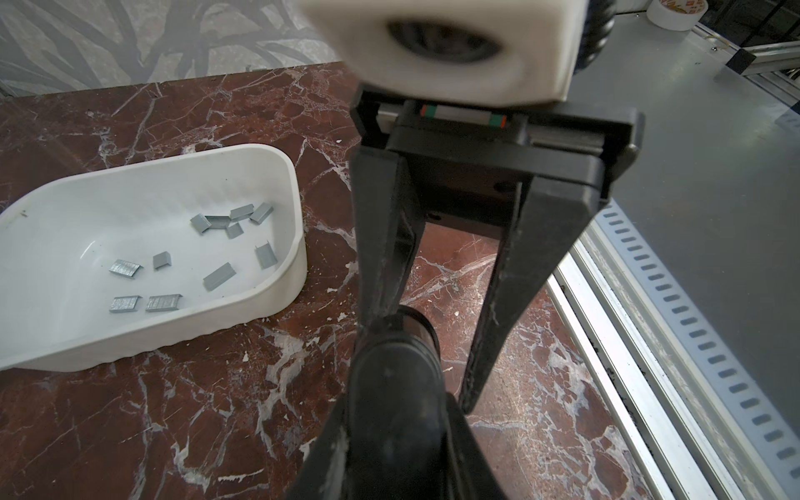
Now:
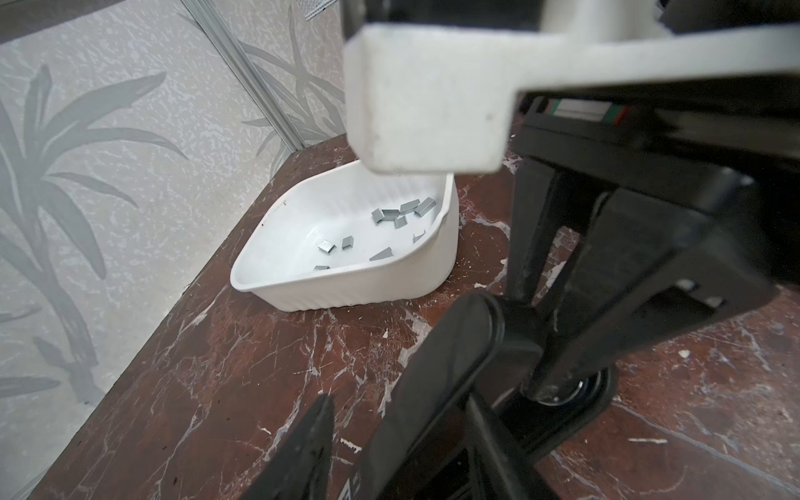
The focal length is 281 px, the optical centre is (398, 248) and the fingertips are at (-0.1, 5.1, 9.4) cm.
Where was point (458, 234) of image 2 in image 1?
[306, 246]
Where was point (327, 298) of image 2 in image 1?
[158, 340]
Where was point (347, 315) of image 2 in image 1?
[188, 350]
